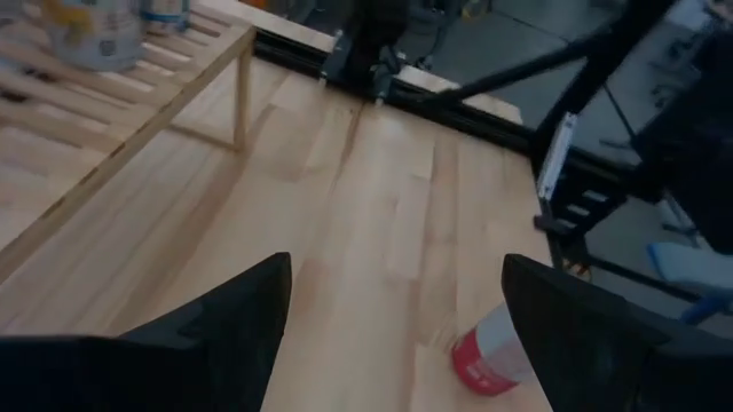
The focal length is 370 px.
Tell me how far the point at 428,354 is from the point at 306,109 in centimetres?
41.8

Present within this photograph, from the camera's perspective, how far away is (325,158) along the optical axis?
0.542 metres

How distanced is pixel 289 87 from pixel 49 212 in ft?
1.596

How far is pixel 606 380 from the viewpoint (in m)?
0.068

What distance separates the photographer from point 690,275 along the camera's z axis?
0.650 metres

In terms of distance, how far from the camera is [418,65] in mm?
2726

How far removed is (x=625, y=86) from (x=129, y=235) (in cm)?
485.1

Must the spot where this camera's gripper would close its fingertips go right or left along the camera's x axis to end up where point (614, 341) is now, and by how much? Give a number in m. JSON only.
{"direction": "right", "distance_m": 0.034}

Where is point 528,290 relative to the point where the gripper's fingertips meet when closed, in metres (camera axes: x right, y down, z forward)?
(0.030, 0.001, -0.018)

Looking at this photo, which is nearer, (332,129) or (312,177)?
(312,177)

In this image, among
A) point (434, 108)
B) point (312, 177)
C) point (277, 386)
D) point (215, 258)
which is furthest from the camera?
point (434, 108)

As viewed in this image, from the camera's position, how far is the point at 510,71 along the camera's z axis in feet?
2.021

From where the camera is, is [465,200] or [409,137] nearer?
[465,200]

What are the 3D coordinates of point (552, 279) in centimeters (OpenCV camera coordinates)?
(4.3, 1.6, 8.6)

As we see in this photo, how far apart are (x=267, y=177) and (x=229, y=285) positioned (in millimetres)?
420

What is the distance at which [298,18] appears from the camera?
104.49 inches

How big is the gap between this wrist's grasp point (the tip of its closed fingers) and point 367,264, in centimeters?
33.4

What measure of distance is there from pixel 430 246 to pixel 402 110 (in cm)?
30.9

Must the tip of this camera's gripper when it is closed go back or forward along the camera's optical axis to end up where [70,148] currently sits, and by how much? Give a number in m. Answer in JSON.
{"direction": "forward", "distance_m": 0.116}

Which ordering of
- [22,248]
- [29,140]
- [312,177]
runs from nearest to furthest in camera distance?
[22,248], [29,140], [312,177]

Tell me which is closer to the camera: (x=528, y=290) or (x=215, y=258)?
(x=528, y=290)

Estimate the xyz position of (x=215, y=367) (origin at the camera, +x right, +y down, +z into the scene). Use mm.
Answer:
(-26, 27, 63)

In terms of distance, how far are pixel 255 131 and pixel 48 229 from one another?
36.1cm

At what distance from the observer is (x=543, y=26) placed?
423.9 centimetres

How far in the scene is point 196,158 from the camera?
1.538 ft

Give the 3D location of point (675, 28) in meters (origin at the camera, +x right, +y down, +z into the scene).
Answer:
(3.595, -2.135, 4.306)

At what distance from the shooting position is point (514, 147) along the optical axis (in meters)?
0.715
